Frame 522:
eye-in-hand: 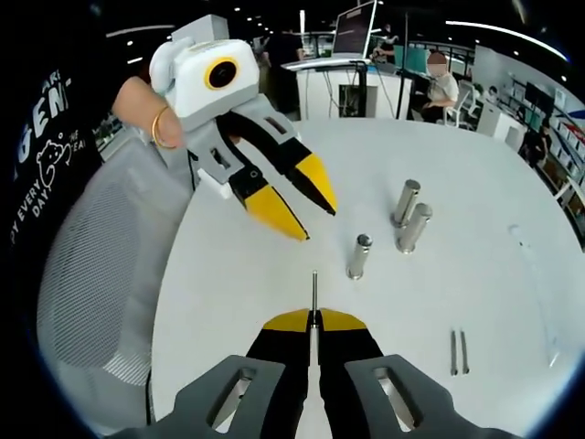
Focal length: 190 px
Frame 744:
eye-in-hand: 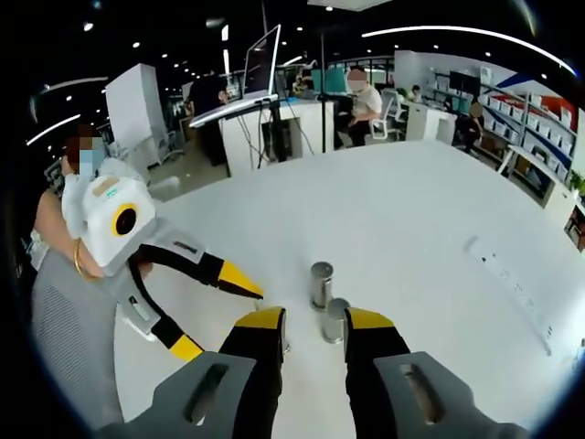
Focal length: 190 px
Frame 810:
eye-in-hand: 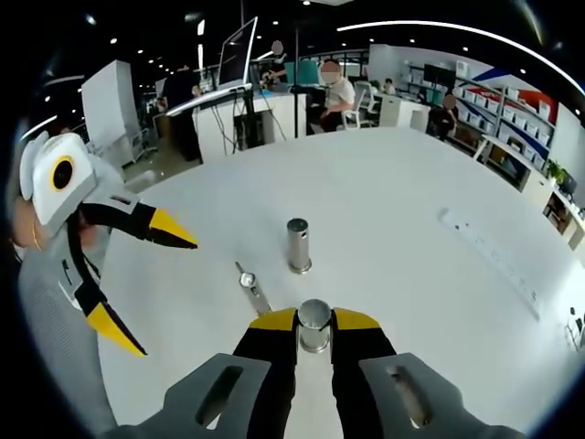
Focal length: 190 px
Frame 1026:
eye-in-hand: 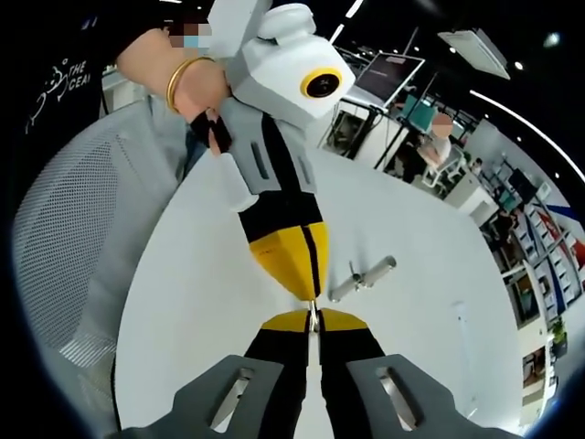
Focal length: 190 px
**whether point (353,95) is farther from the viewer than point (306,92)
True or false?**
true

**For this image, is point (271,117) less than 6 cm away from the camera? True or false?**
false

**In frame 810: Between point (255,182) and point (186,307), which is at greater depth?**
point (255,182)

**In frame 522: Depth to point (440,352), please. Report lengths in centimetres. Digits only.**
12.7

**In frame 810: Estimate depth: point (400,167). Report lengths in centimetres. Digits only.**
40.7

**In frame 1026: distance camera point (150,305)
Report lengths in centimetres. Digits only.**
15.8

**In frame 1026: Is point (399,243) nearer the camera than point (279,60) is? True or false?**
false

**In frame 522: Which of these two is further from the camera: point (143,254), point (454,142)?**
point (454,142)

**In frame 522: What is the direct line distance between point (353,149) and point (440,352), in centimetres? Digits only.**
37.1

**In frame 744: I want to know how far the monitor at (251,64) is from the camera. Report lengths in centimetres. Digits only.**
54.2

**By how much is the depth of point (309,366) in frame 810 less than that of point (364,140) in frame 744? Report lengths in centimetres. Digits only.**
191.2

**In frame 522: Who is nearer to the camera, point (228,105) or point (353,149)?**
point (228,105)

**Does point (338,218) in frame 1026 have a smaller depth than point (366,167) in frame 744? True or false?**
true

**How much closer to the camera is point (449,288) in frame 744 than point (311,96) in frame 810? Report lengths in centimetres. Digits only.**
187.1

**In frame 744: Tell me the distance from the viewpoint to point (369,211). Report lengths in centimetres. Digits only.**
32.3

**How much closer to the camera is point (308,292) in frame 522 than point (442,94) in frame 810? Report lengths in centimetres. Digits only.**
212.4

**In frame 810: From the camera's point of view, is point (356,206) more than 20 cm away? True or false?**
true

